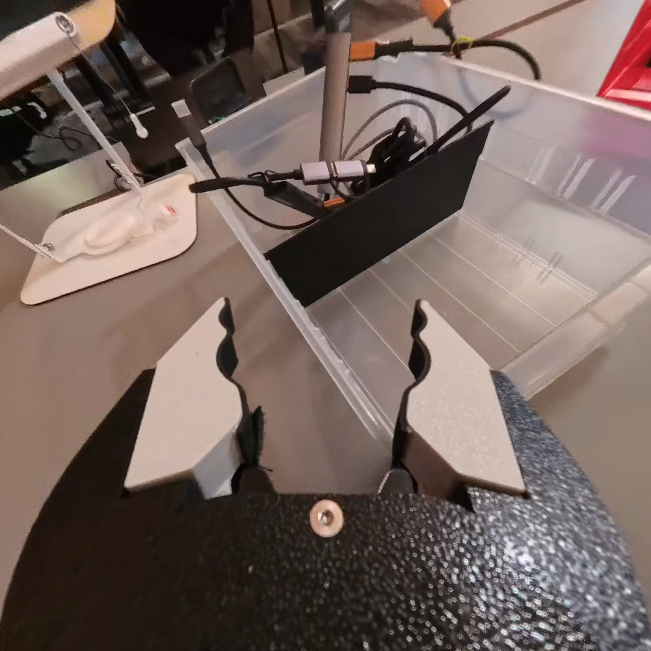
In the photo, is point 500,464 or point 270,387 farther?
point 270,387

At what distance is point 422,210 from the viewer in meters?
0.24

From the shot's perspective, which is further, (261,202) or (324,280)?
(261,202)

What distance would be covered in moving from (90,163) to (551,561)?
706 millimetres

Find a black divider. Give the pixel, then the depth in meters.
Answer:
(379, 223), 0.219 meters

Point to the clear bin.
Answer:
(530,216)

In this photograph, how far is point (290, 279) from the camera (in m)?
0.21

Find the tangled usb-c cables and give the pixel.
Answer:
(397, 141)

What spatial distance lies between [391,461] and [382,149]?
23.0 centimetres

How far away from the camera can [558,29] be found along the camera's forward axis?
1.328ft

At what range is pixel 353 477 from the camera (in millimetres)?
181

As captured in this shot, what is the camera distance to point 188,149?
0.24m

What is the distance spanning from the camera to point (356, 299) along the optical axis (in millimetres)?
247

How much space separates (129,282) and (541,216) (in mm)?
427

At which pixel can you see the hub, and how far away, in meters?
(329,171), 0.201 meters

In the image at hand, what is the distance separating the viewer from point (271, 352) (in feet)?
0.78

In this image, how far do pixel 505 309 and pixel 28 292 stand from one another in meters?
0.51

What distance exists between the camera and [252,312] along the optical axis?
10.30 inches

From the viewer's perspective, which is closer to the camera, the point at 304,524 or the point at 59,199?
the point at 304,524

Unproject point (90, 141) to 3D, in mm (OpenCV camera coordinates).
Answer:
(-1791, -1409, 2107)

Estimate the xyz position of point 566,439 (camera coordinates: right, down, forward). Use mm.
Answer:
(146, 69, 170)
